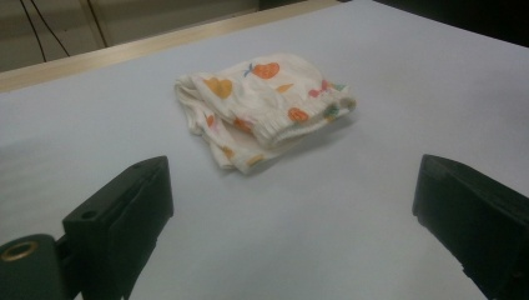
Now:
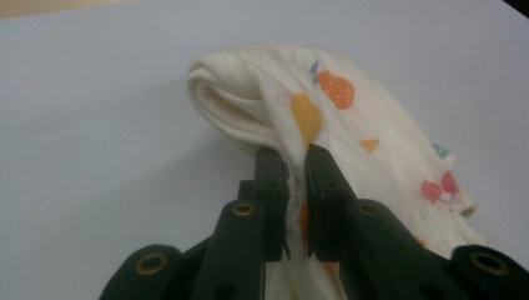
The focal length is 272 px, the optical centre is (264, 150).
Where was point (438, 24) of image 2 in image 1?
[359, 33]
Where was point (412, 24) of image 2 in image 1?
[338, 36]
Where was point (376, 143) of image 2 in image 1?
[290, 85]
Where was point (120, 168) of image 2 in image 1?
[155, 115]
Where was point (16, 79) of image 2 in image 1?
[102, 89]
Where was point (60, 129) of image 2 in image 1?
[125, 104]
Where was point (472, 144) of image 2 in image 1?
[376, 88]
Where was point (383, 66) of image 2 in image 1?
[314, 59]
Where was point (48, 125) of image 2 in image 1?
[119, 103]
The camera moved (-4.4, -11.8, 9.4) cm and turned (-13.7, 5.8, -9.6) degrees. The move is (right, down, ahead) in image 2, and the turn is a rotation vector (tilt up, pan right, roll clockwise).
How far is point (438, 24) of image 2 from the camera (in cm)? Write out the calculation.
Same point in image 1: (359, 33)
Lens distortion: small
Without the rotation = (359, 33) rotated by (13.7, -5.8, 9.6) degrees = (365, -30)
Shift in x = 365 − 438 = -73 px
Pixels from centre = 365 − 264 = 101 px
Depth = (focal length × move right − pixels from centre × move ahead) ÷ shift = (272 × (-4.4) − 101 × 9.4) ÷ (-73) = (-1196.8 − 949.4) ÷ (-73) = -2146.2 ÷ (-73) = 29.4 cm
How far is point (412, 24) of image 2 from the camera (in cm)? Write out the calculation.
Same point in image 1: (338, 36)
Lens distortion: small
Without the rotation = (338, 36) rotated by (13.7, -5.8, 9.6) degrees = (343, -32)
Shift in x = 343 − 412 = -69 px
Pixels from centre = 343 − 264 = 79 px
Depth = (focal length × move right − pixels from centre × move ahead) ÷ shift = (272 × (-4.4) − 79 × 9.4) ÷ (-69) = (-1196.8 − 742.6) ÷ (-69) = -1939.4 ÷ (-69) = 28.1 cm
